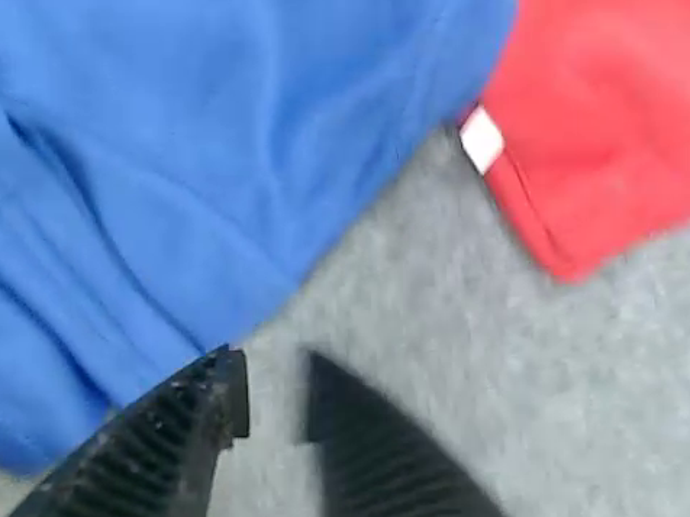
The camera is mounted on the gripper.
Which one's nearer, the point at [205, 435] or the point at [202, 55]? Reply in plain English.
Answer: That's the point at [205, 435].
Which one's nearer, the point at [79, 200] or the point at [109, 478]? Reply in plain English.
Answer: That's the point at [109, 478].
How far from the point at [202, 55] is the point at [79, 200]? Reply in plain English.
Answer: It comes to 6.0 centimeters.
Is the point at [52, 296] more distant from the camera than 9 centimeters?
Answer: yep
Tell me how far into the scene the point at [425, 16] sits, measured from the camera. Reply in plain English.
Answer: Around 22.0 centimeters.
